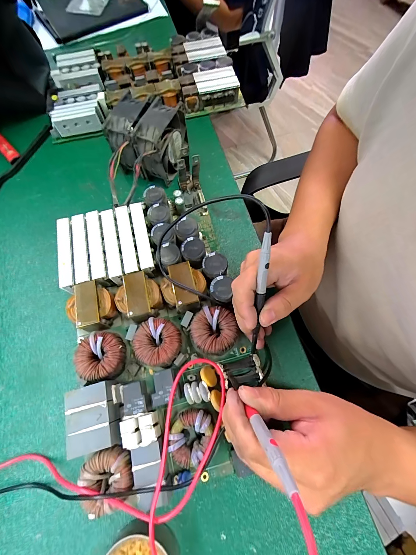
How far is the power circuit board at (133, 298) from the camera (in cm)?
27.7
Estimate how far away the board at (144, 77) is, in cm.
43.5
